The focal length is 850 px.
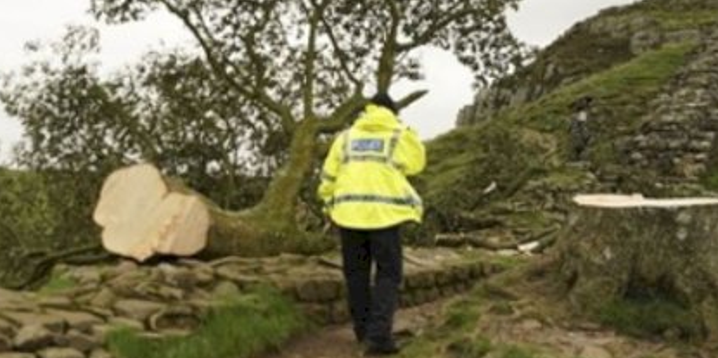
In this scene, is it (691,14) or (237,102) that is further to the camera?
(691,14)

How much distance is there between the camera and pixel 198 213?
10644 mm

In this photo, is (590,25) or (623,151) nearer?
(623,151)

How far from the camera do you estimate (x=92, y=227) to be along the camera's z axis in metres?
18.4

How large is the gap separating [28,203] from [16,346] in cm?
1442

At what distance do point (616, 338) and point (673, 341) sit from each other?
1.89 ft

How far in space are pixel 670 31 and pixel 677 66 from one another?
17.9 meters

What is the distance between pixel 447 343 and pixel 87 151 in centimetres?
1326

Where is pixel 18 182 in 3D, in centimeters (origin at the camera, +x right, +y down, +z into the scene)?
(-831, 10, 2004)

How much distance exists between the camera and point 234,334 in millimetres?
7956

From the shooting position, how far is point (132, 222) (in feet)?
34.5

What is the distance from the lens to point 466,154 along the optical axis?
2992 centimetres

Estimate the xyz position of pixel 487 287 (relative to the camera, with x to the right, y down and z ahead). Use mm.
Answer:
(1455, 1247, 10011)

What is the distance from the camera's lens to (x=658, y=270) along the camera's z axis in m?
9.27

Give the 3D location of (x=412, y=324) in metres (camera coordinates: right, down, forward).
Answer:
(0.60, 1.67, 9.94)

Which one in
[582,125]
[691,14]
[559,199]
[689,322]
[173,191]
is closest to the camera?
[689,322]

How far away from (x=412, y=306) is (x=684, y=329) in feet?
11.3

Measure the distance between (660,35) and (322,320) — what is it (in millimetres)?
48023

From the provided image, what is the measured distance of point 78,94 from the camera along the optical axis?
19.2 metres

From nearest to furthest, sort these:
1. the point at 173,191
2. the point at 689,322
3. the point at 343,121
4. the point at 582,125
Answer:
the point at 689,322 < the point at 173,191 < the point at 343,121 < the point at 582,125

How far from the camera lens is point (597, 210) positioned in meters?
9.54

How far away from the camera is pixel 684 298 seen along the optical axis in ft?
30.1
